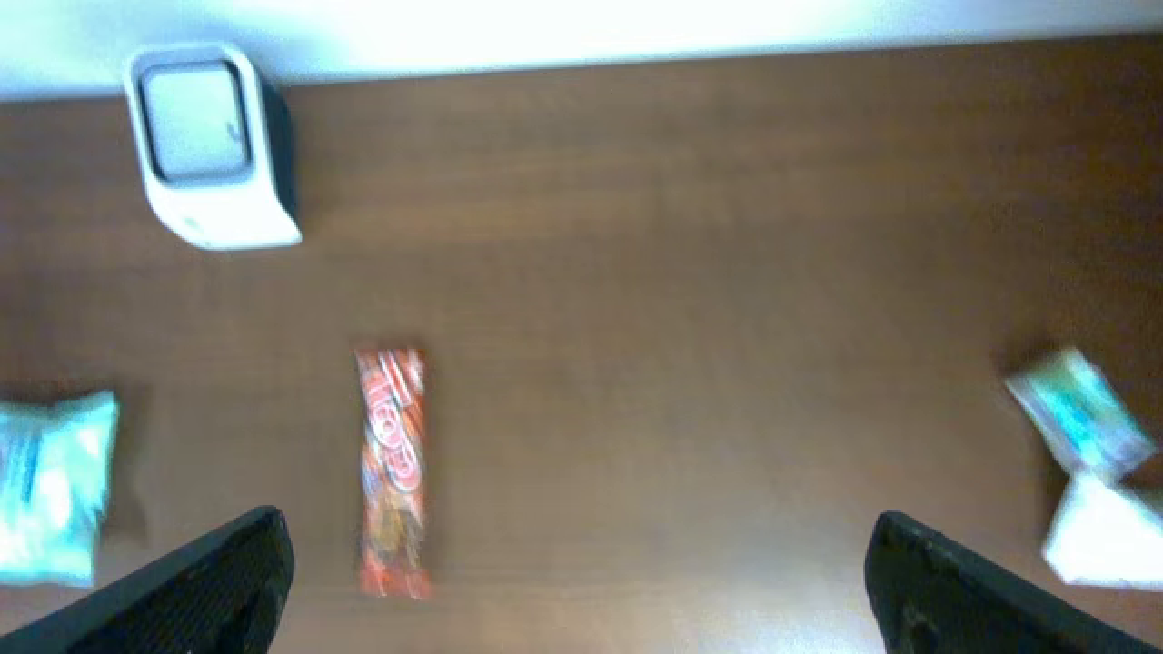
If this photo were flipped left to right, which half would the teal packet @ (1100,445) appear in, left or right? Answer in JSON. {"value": "left"}
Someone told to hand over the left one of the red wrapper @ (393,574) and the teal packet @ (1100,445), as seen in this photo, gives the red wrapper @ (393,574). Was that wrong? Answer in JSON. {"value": "no"}
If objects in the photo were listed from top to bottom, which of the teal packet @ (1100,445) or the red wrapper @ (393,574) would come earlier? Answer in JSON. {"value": "the teal packet"}
